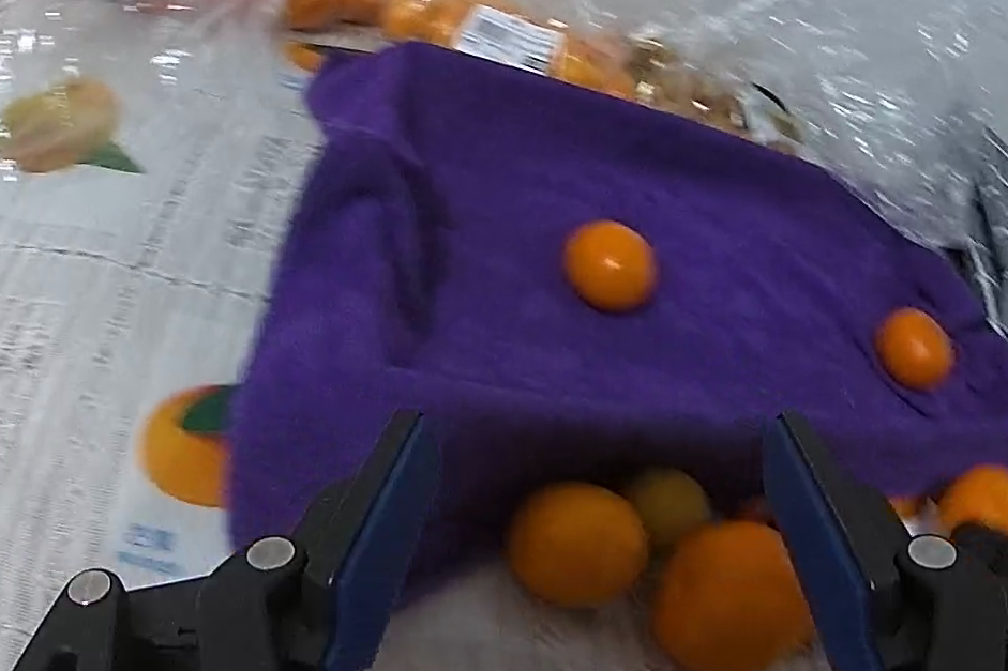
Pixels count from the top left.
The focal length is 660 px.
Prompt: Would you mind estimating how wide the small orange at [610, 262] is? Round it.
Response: The small orange at [610, 262]: about 3 centimeters.

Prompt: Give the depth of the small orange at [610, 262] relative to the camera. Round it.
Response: Depth: 24 centimeters.

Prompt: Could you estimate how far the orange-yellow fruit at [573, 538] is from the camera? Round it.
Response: The camera is 15 centimeters from the orange-yellow fruit at [573, 538].

